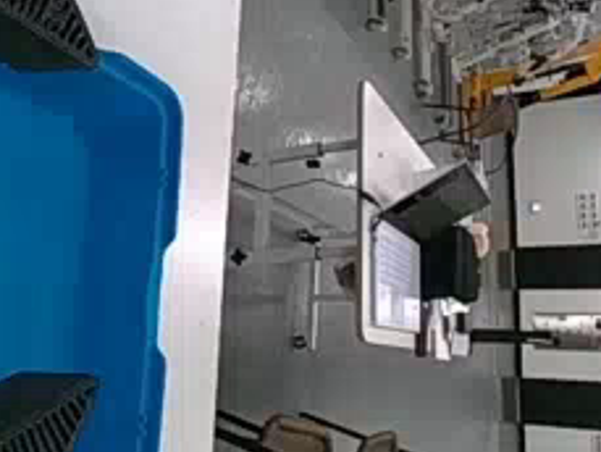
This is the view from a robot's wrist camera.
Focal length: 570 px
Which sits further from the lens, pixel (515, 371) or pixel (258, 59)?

Pixel (515, 371)

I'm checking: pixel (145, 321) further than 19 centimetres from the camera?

Yes

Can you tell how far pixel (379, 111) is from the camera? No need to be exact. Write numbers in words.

One hundred thirty-eight centimetres

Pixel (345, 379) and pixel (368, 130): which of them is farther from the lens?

Pixel (345, 379)

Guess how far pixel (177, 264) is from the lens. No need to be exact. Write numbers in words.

Fifty-five centimetres

